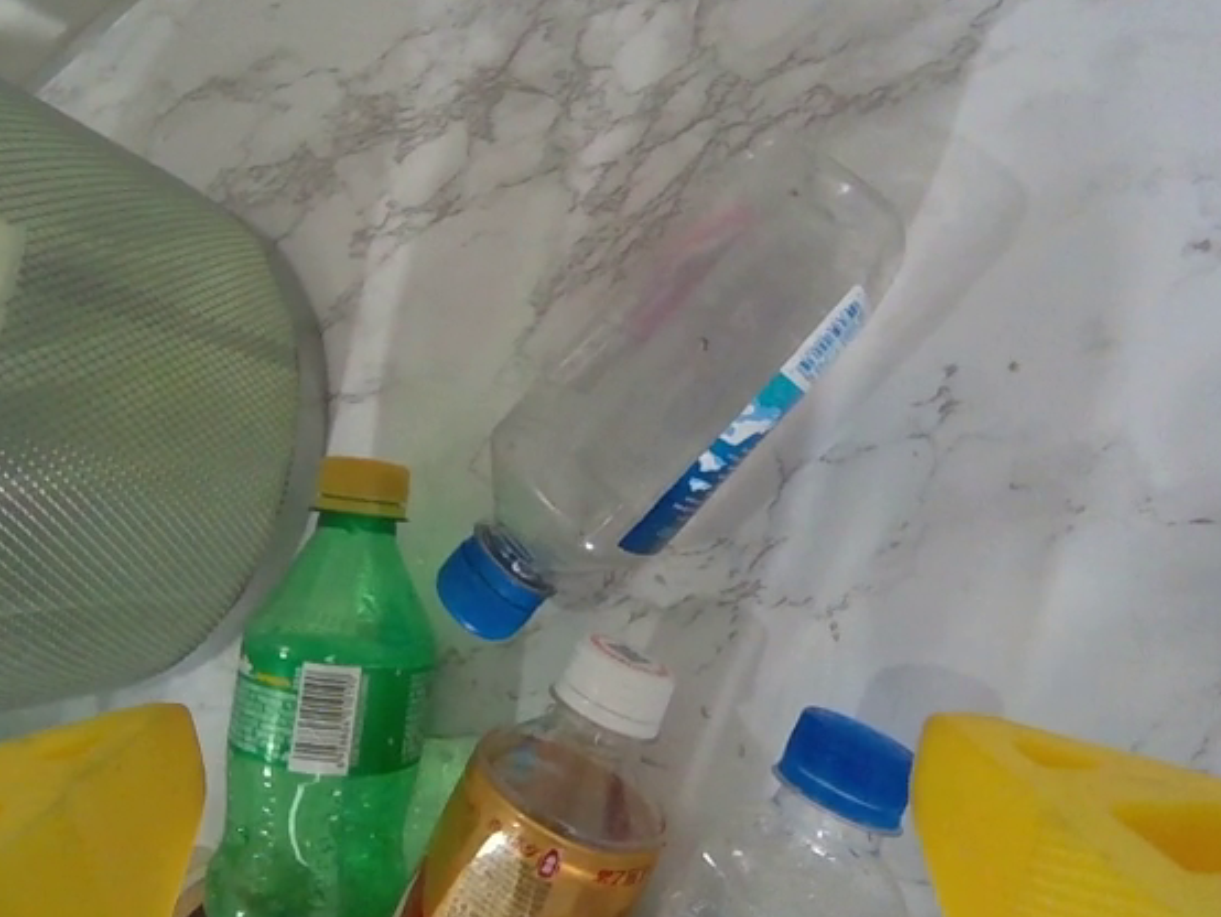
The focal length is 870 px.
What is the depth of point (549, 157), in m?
0.313
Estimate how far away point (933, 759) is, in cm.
8.9
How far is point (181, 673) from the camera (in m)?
0.351
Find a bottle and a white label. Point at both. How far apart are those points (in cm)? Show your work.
Bottle: pixel (340, 644), depth ≈ 25.7 cm
White label: pixel (329, 688), depth ≈ 25.2 cm
Gap in the image plane ≈ 1.2 cm
Depth gap = 25.7 - 25.2 = 0.5 cm
Straight-line distance = √(gap in the image plane² + depth gap²) = √(1.2² + 0.5²) = 1.3 cm
